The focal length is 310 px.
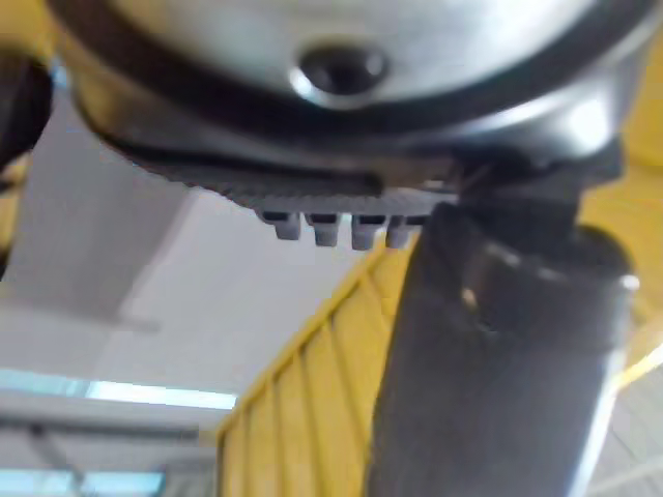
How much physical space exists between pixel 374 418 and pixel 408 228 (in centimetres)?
5.8

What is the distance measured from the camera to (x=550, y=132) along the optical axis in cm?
4.4

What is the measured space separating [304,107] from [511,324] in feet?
0.152

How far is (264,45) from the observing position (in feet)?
0.131

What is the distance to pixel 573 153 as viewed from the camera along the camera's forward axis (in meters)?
0.046

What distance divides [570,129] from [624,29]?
12 mm

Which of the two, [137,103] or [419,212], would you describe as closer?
[137,103]

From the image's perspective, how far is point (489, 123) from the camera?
4.4 cm

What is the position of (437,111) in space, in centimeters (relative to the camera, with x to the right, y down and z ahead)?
(1.3, -2.2, 4.4)

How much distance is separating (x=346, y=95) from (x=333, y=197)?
2.6cm

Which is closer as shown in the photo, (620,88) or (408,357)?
(620,88)

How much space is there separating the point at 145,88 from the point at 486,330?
0.064 meters

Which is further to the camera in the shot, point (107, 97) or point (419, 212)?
point (419, 212)

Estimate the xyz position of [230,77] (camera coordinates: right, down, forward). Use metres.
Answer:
(-0.016, -0.027, 0.043)

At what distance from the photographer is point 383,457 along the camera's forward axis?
0.067 m

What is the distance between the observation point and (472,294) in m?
0.051

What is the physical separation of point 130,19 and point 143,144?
0.060 feet

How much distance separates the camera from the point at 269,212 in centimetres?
9.7

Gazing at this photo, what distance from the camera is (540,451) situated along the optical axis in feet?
0.158

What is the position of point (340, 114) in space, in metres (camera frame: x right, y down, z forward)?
(-0.001, -0.023, 0.046)

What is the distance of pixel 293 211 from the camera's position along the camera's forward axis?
92 millimetres
